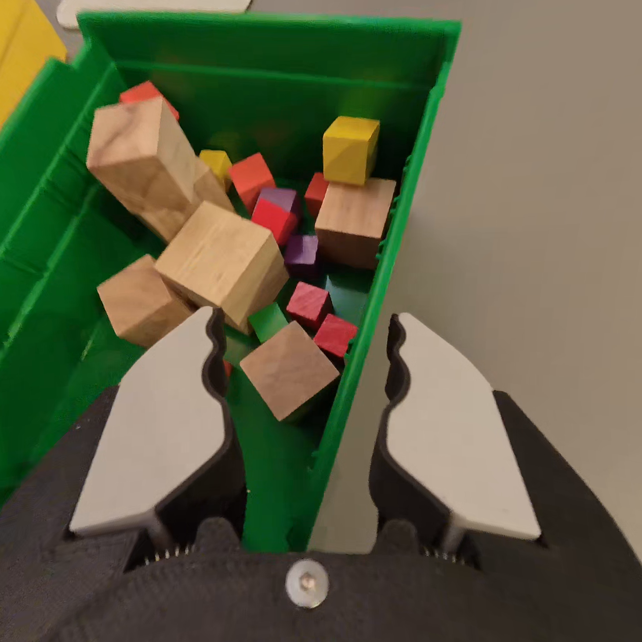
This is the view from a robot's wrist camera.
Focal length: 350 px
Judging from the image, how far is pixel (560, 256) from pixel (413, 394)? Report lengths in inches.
Somewhere around 7.6in.

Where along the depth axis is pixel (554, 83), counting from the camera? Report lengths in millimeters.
Maybe 270mm.

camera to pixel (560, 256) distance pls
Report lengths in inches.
The depth is 8.9in.

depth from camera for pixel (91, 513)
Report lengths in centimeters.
Maybe 5.8cm.

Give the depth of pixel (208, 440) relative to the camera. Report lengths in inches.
It's 2.8in away.

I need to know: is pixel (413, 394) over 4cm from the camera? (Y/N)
Y

